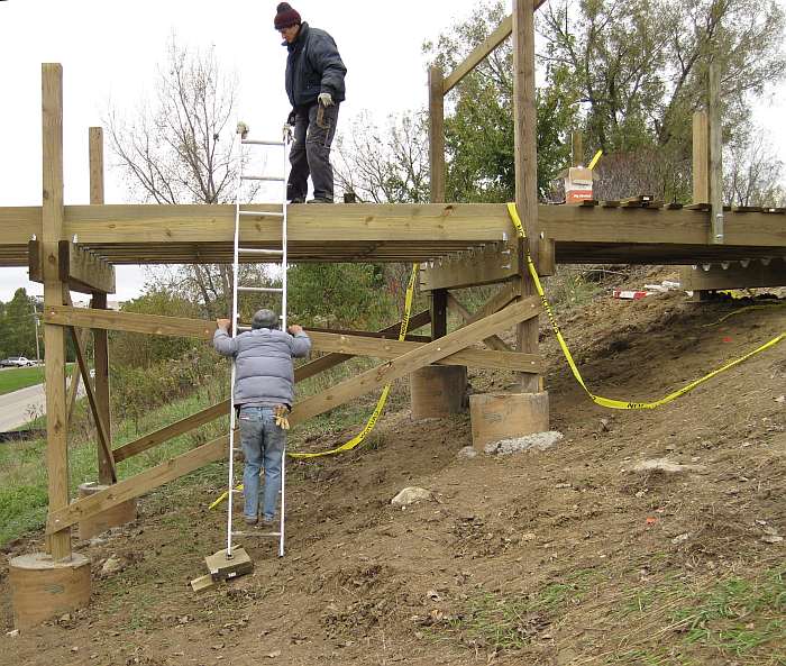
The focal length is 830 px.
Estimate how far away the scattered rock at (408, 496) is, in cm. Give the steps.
Edge pixels: (390, 503), (430, 491)
Real span ≈ 35.0 cm
Span in the image = √((430 − 390)² + (503 − 491)²) = 42 px
Depth = focal length × real span / span in the image = 830 × 35.0 / 42 = 691.7 cm
